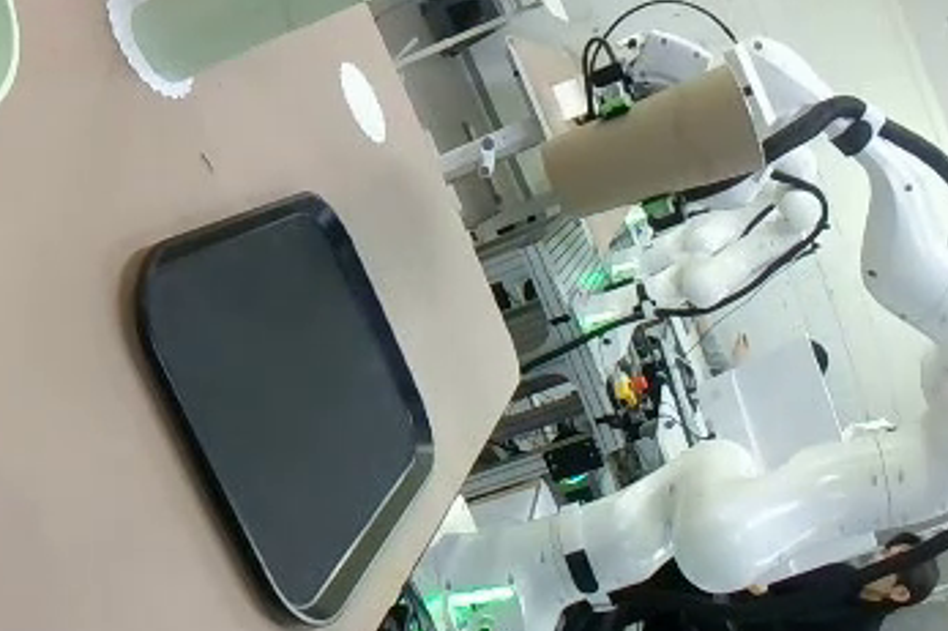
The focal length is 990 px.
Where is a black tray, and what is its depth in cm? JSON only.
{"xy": [266, 337], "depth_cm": 67.6}
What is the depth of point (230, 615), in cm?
54.2
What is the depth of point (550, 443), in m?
2.83
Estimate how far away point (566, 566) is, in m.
1.11
